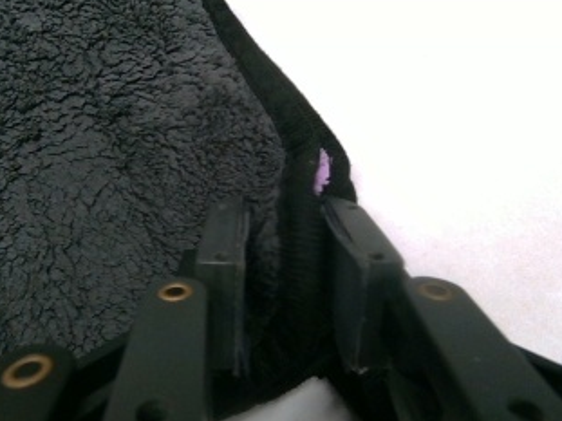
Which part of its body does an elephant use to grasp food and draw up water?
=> An elephant uses its trunk to grasp food and draw up water.
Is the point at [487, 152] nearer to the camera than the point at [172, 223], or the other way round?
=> The point at [172, 223].
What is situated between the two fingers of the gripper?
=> The edge of a piece of fabric is between the two fingers.
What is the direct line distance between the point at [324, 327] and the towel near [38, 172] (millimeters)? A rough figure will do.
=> Roughly 77 mm.
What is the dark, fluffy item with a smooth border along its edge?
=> A fleecy cloth or towel
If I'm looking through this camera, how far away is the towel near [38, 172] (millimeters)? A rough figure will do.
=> Roughly 91 mm.
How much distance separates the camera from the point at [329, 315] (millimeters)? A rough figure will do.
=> Roughly 86 mm.
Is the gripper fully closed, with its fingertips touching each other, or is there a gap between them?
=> The gripper is partly open, with a gap between its fingertips.
